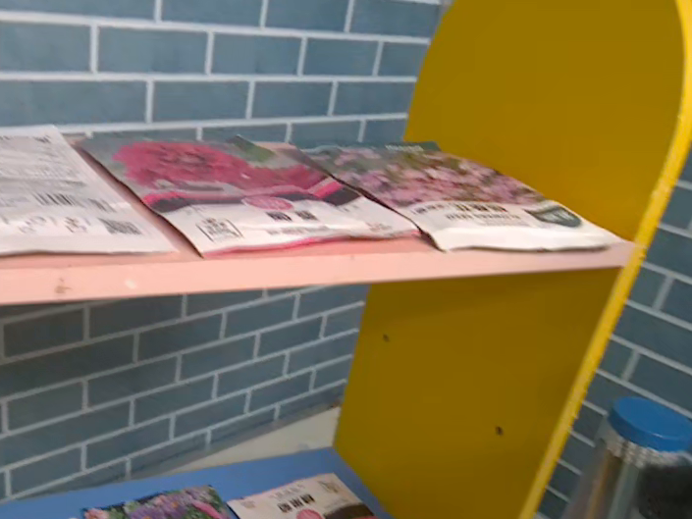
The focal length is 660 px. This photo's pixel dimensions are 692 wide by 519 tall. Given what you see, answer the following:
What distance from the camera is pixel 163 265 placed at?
24.5 cm

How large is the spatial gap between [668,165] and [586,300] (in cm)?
7.6

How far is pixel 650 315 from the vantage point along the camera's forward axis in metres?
0.80

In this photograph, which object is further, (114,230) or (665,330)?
(665,330)

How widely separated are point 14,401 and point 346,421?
0.33 m

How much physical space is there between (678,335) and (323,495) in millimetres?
446

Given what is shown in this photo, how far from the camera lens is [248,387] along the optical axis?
2.834ft

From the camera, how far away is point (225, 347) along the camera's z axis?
0.81 m

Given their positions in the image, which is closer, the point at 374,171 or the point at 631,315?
the point at 374,171

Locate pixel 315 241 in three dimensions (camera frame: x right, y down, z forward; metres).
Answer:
(-0.016, -0.005, 0.290)

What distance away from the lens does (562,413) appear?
0.43m

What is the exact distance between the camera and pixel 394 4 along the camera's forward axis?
82.8cm

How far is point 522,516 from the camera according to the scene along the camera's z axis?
17.81 inches

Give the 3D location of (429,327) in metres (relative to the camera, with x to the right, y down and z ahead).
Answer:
(0.056, 0.051, 0.515)

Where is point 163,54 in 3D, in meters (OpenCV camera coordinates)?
(-0.174, -0.175, 0.617)

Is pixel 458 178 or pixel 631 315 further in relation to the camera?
pixel 631 315

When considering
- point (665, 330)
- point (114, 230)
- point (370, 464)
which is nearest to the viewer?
point (114, 230)

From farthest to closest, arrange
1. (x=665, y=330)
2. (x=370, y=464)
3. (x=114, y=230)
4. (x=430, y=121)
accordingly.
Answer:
(x=665, y=330)
(x=370, y=464)
(x=430, y=121)
(x=114, y=230)

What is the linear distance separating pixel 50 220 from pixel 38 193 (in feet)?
0.12

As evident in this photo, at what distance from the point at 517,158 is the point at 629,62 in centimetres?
7.7

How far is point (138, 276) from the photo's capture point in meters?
0.24

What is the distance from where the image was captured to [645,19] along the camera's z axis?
1.283 ft

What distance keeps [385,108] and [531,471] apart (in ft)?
1.74
